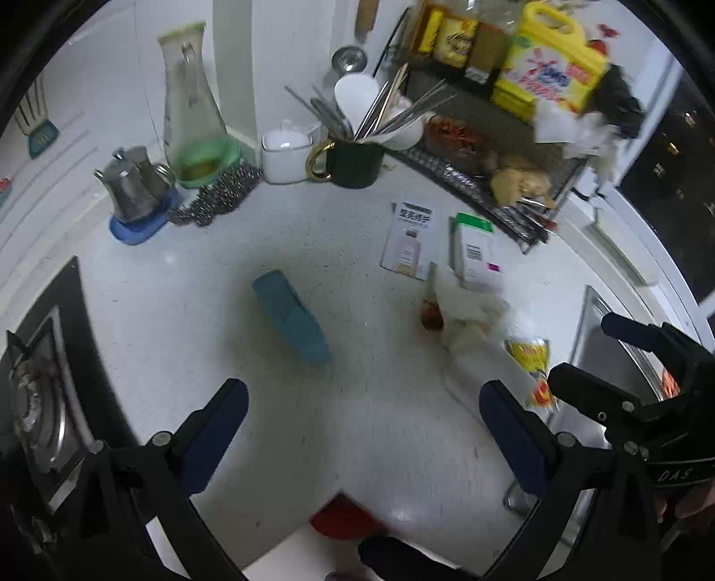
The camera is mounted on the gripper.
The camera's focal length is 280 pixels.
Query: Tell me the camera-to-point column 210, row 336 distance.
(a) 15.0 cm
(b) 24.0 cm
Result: b
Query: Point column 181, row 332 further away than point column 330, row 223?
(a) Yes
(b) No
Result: b
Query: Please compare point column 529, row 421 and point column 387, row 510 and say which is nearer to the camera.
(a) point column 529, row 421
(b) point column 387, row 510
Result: a
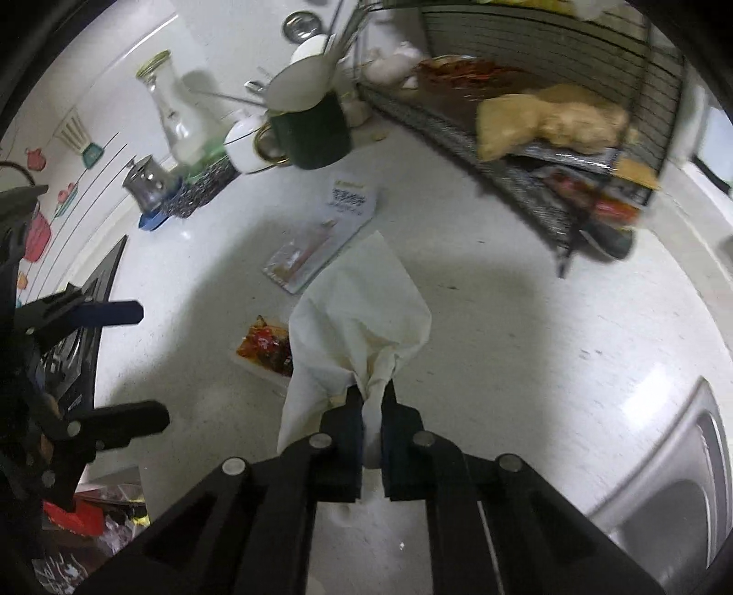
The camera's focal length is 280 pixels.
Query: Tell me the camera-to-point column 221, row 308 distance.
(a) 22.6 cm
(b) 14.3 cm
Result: a
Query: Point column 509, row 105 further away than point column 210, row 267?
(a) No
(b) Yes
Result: a
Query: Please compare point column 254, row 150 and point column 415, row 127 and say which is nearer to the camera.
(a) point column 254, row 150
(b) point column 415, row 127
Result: b
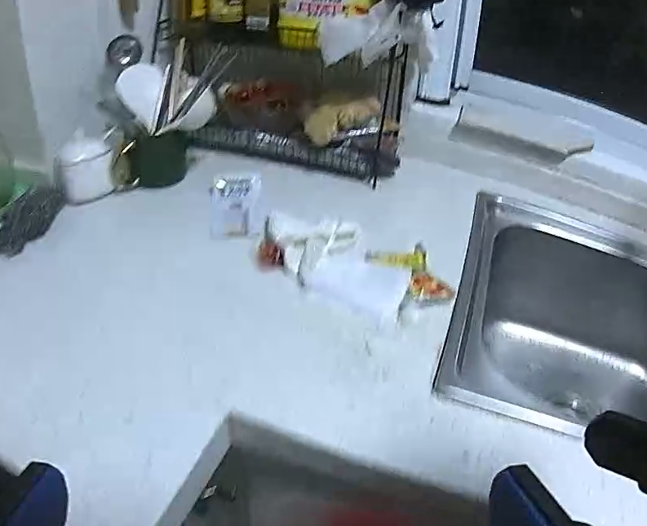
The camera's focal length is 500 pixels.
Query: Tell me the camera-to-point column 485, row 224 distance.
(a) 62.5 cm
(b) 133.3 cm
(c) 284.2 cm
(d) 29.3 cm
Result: a
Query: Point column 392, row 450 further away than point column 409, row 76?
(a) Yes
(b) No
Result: b
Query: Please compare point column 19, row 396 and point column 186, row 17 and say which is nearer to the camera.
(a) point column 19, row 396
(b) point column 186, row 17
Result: a
